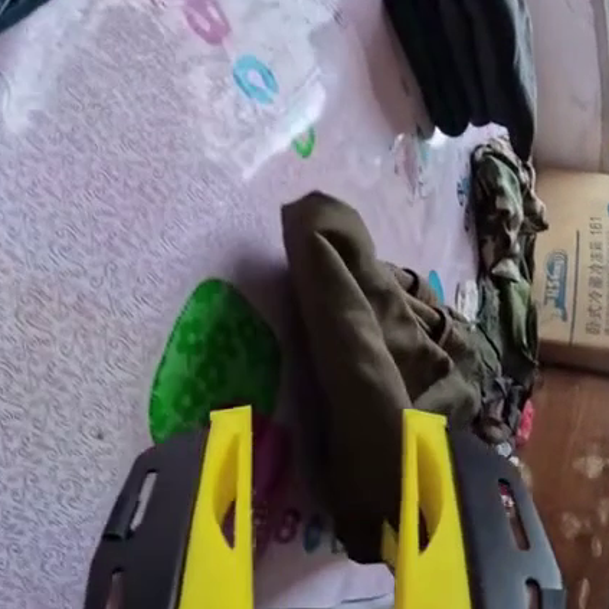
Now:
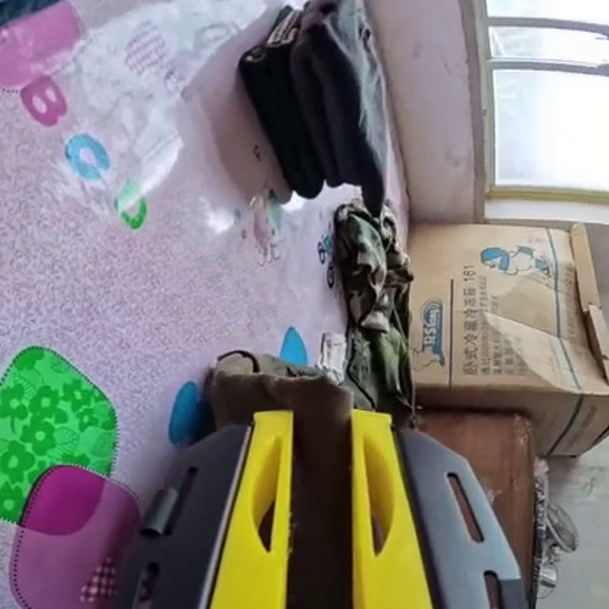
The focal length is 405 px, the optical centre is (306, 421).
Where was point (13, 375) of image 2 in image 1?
[192, 307]
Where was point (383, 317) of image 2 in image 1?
[514, 265]
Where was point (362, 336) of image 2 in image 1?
[492, 283]
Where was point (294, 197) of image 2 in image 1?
[437, 134]
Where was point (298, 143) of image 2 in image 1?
[444, 78]
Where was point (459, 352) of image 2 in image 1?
[583, 309]
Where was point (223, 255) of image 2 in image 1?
[379, 190]
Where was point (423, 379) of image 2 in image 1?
[545, 334]
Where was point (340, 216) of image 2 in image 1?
[476, 157]
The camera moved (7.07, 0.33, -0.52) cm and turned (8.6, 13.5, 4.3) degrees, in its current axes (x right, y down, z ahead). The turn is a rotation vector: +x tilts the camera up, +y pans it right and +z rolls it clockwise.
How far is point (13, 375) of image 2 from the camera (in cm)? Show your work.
In image 1: (192, 307)
Lens distortion: too large to triangulate
Estimated depth ~ 25.1 cm
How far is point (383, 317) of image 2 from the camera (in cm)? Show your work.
In image 1: (514, 265)
Lens distortion: too large to triangulate
Estimated depth ~ 118.3 cm
